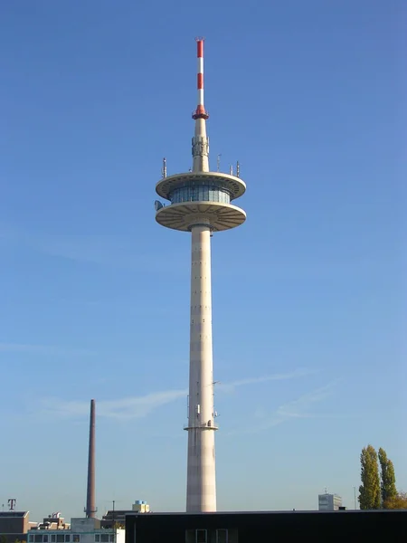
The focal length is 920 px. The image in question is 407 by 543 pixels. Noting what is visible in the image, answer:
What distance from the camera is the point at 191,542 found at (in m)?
61.4

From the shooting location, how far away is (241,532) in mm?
61156

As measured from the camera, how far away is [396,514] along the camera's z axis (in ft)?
196

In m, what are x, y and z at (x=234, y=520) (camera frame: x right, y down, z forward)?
(2.09, 16.66, 61.34)

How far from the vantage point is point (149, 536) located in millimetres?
61969

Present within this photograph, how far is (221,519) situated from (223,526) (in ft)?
1.67

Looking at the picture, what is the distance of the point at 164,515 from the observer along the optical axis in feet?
204

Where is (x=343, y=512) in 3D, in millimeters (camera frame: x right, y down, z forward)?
(9178, 15831, 60250)

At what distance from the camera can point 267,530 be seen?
6100 cm

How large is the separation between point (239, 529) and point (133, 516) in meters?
7.37

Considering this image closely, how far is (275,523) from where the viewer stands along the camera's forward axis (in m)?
61.1

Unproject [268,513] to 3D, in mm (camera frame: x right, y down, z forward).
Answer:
(4309, 16121, 61125)

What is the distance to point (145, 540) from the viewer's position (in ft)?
203

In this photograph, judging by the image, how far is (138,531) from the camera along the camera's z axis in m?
62.2
